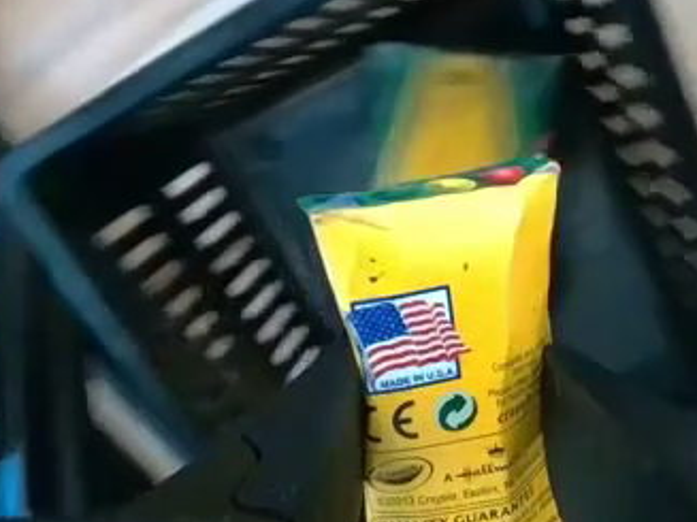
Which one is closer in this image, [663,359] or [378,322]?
[378,322]

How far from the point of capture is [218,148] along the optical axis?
0.173 m

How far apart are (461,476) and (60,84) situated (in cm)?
14.5

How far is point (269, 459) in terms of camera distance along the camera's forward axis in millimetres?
68

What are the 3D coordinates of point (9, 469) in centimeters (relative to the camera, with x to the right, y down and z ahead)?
(-7.1, 4.4, 14.9)

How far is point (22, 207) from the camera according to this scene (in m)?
0.132

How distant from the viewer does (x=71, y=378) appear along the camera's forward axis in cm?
16.5

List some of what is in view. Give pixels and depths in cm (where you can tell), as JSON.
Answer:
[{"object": "yellow crayon packet", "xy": [446, 380], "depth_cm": 8.9}, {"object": "black mesh basket", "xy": [124, 220]}]

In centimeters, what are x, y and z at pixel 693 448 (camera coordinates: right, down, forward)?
(3.5, 1.9, 6.8)

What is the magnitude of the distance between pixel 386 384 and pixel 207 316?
8.0 cm

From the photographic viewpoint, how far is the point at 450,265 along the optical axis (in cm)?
8.5

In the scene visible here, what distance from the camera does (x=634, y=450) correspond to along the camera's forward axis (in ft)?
0.226

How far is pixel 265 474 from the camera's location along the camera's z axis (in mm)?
65

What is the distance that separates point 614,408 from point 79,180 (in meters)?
0.109

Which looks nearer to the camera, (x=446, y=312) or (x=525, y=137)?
(x=446, y=312)

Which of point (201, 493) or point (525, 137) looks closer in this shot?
point (201, 493)

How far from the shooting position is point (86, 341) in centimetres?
17.0

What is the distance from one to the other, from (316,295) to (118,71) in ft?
0.248
